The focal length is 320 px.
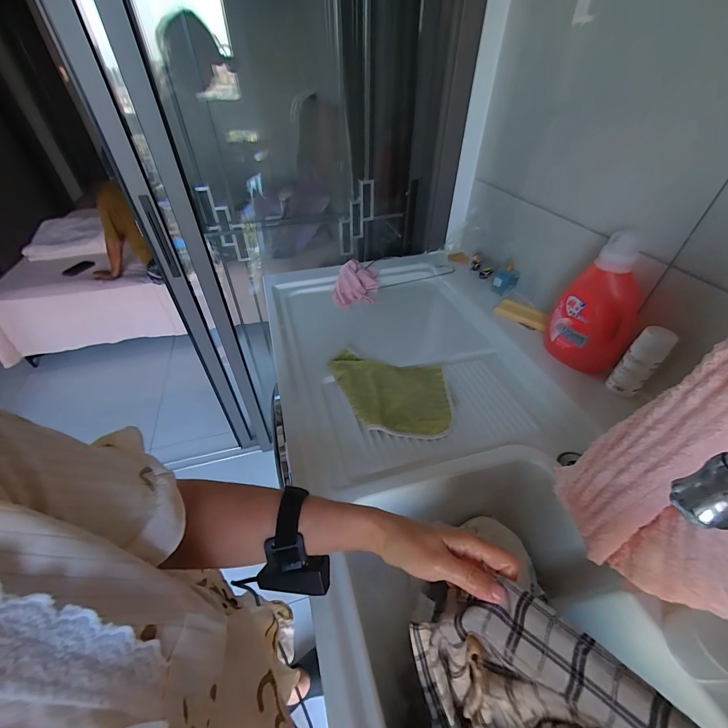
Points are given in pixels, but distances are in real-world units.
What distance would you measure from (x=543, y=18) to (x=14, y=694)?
4.046 ft

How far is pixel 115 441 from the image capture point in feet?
0.903

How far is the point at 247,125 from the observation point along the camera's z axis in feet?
4.867

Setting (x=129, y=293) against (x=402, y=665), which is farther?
(x=129, y=293)

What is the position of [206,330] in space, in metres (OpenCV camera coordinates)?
(-0.553, -0.118, 1.139)

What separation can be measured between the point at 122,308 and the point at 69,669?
208.2cm

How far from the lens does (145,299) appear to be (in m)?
1.766

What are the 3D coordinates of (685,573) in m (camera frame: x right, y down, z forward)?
(0.303, 0.198, 0.305)

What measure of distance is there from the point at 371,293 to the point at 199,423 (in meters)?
1.745

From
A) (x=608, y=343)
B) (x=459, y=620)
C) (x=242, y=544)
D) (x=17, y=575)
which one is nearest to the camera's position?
(x=17, y=575)

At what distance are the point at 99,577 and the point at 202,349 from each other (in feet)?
3.751

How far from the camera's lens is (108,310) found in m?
1.790

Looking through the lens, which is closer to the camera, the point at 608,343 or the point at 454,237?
the point at 608,343

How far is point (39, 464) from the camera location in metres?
0.185

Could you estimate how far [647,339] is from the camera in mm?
528

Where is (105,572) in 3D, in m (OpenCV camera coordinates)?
(-0.153, 0.123, 0.191)

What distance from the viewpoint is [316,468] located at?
0.561 metres

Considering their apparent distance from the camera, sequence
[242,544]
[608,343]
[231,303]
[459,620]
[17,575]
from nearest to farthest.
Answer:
[17,575]
[459,620]
[242,544]
[608,343]
[231,303]

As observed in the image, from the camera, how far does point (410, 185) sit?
909 millimetres

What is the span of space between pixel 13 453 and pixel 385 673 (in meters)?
0.532

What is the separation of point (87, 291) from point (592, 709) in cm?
225.2

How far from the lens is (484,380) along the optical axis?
687mm
